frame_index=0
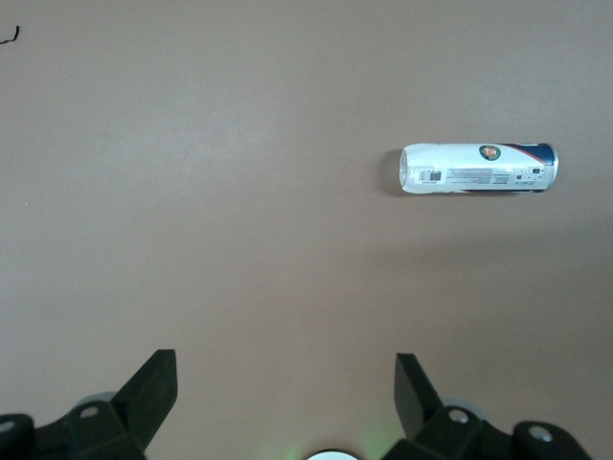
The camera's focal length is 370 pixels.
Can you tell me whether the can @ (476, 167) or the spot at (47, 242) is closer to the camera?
Closer: the can @ (476, 167)
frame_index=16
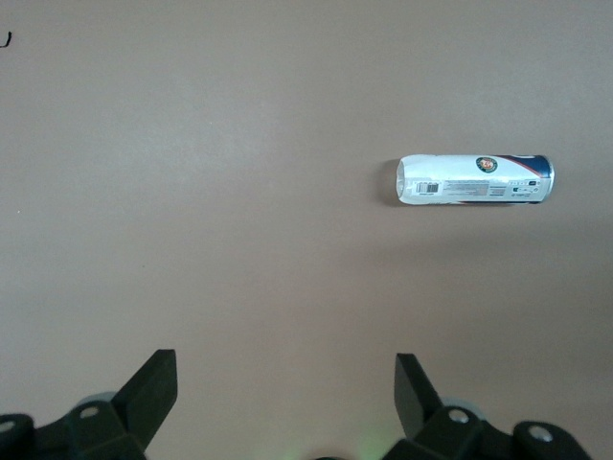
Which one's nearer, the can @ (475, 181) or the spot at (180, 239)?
The can @ (475, 181) is in front.
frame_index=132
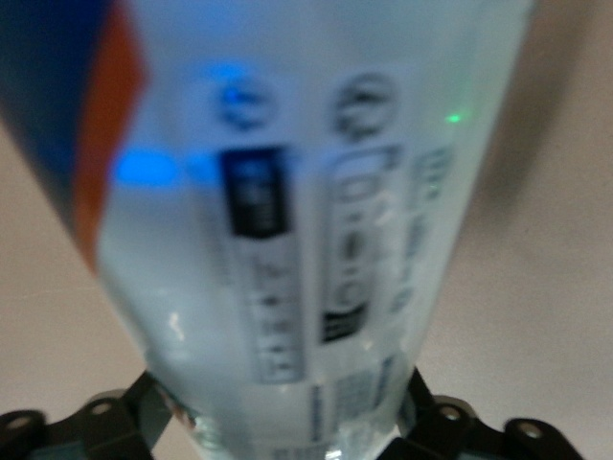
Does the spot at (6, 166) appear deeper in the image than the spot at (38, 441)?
Yes.
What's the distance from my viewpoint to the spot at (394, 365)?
About 11.9 centimeters from the camera.
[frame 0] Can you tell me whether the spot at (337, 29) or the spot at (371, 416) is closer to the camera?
The spot at (337, 29), I think.
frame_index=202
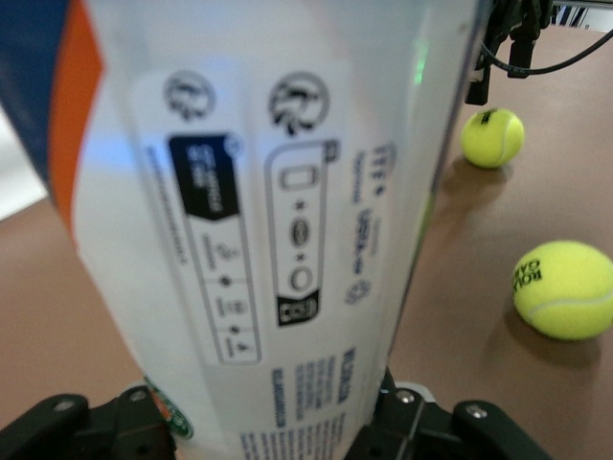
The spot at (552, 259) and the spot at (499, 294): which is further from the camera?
The spot at (499, 294) sits farther back.
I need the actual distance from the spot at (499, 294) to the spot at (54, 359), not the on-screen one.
About 35.4 centimeters, straight-line.
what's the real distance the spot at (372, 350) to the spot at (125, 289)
roughly 5.0 centimeters
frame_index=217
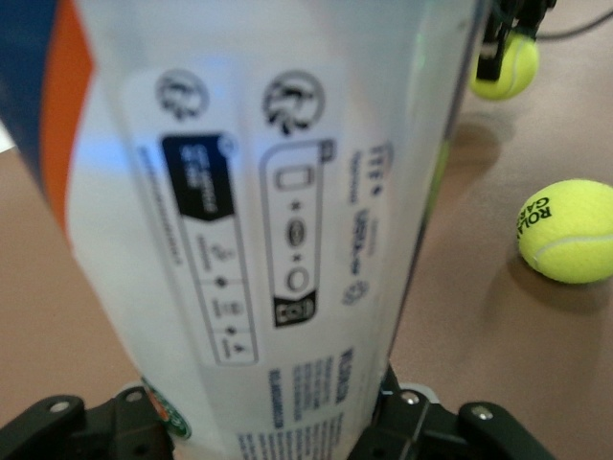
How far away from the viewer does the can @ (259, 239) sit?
It's roughly 5.3 centimeters from the lens.
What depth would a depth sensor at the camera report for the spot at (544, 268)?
The camera is 24.5 centimeters from the spot at (544, 268).
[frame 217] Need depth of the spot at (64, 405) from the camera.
About 10.4 centimeters.
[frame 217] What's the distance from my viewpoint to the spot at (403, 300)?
Looks like 8.5 centimeters.
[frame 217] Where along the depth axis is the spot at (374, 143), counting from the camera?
Close to 5.2 centimeters.
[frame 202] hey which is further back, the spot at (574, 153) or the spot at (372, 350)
I think the spot at (574, 153).
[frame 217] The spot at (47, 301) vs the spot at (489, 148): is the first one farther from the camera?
No.
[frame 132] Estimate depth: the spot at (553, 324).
17.0 centimeters from the camera.
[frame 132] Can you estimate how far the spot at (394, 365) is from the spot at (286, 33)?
Around 9.9 centimeters, point to point.
